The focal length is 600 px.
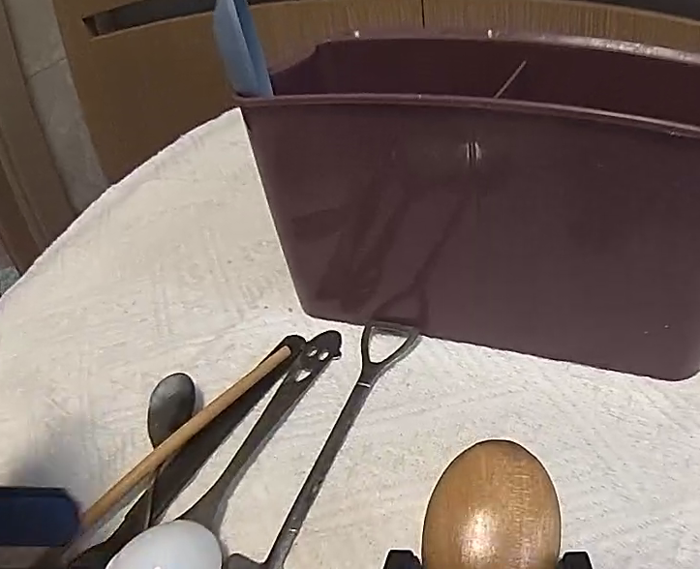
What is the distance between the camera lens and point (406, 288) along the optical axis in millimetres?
232

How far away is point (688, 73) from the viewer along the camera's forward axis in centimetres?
19.6

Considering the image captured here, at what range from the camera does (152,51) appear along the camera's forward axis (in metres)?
0.59

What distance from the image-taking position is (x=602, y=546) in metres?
0.15

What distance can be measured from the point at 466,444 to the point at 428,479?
1.9 cm

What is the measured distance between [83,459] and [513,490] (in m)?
0.19

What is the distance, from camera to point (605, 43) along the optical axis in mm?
214

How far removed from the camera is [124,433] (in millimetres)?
235

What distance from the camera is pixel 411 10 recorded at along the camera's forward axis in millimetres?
416

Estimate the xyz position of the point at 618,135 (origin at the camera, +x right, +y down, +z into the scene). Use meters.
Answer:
(0.073, -0.046, 0.156)

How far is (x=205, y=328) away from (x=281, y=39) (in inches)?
12.61

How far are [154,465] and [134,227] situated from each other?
0.21 metres

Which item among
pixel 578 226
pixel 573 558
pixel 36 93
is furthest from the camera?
pixel 36 93

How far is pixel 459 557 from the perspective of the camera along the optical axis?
0.10 metres

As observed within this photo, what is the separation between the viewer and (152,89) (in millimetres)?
623

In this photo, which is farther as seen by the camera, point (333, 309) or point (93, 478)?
point (333, 309)

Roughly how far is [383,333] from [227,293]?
0.09 m

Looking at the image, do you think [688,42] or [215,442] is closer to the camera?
[215,442]

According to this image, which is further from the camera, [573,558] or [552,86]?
[552,86]

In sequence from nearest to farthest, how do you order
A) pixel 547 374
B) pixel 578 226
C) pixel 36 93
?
pixel 578 226, pixel 547 374, pixel 36 93

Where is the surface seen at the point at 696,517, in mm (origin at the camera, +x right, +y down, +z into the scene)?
(108, 71, 154)

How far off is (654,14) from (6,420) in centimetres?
43.1

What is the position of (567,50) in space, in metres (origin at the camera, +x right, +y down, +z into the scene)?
(0.081, -0.098, 0.218)
